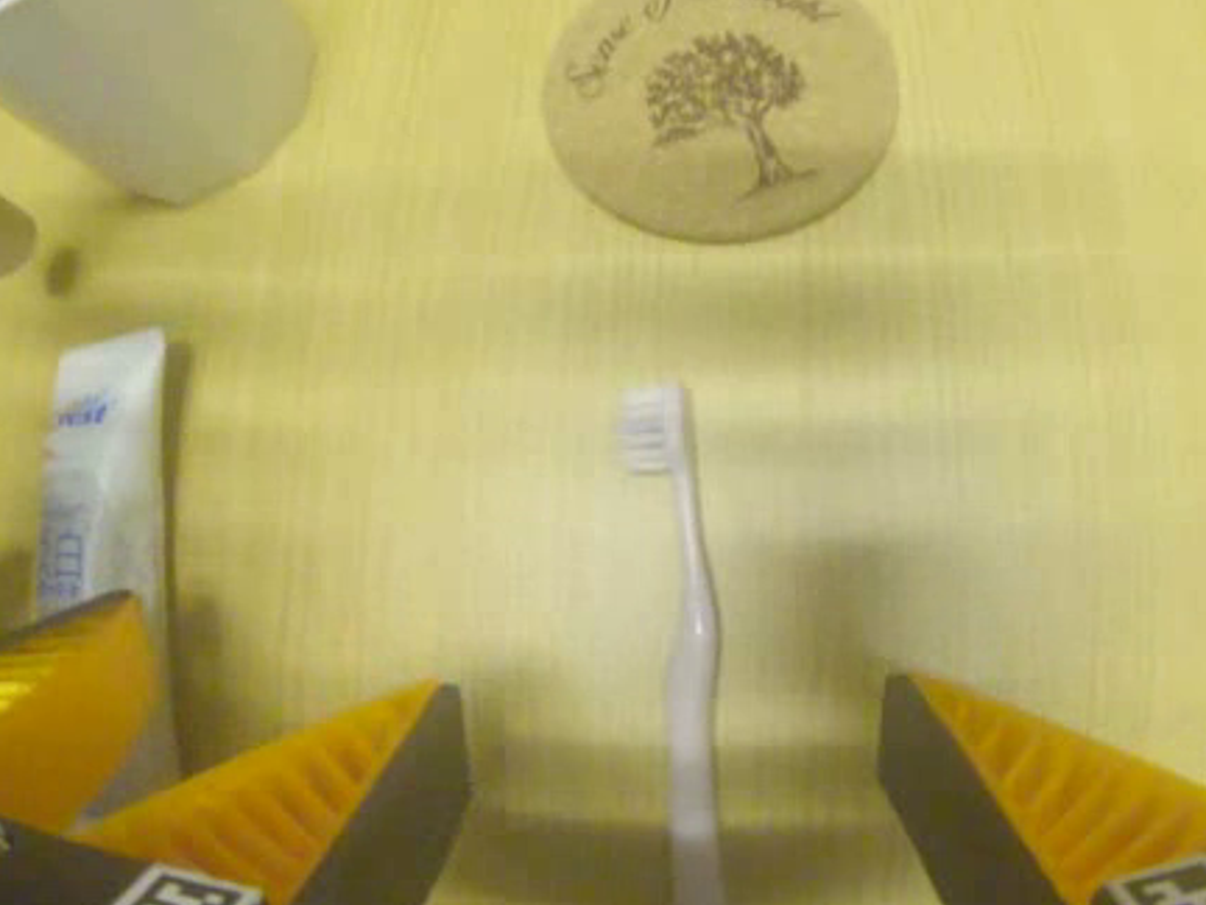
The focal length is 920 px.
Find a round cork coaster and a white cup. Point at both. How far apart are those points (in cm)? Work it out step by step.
Round cork coaster: pixel (716, 99), depth ≈ 23.5 cm
White cup: pixel (93, 15), depth ≈ 16.2 cm
Offset in the image plane ≈ 14.0 cm
Depth offset = 23.5 - 16.2 = 7.3 cm
Straight-line distance = sqrt(offset in the image plane^2 + depth offset^2) = sqrt(14.0^2 + 7.3^2) = 15.8 cm
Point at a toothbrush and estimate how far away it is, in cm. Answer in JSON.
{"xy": [651, 406], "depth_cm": 20.8}
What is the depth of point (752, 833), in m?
0.176
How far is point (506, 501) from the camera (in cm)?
20.7
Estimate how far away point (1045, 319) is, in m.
0.201
